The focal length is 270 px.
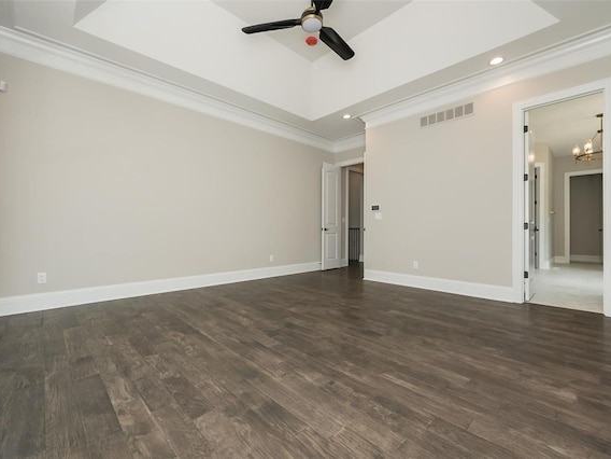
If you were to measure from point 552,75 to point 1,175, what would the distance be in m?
6.46

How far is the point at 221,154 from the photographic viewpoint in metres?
4.76

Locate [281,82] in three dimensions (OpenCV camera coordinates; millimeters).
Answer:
(-421, -2554, 4760)

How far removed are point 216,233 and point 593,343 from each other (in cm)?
470

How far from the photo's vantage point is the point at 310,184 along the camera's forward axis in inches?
245

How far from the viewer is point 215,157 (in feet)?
15.4

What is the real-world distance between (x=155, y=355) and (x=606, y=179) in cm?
478

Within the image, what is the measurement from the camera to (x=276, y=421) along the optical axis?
1358 mm

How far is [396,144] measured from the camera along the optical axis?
4.83 meters

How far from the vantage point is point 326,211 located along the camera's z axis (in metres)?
6.38

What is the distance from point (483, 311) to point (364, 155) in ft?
12.1

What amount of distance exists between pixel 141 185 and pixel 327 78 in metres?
3.62

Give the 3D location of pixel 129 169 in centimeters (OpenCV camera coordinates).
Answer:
(-244, -83, 378)

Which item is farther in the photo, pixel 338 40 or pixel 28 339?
pixel 338 40

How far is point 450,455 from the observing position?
1.15 metres

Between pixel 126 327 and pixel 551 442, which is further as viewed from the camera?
pixel 126 327

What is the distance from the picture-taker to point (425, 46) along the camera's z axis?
3.69 meters

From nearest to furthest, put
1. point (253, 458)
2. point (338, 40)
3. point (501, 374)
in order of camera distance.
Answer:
point (253, 458) → point (501, 374) → point (338, 40)

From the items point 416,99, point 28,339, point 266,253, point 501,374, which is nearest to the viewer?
point 501,374

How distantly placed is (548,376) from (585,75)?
11.2ft

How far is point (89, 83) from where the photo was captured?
349cm

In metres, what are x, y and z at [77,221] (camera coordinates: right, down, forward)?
(-2.83, -0.10, 3.40)

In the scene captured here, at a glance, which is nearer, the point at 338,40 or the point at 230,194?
the point at 338,40
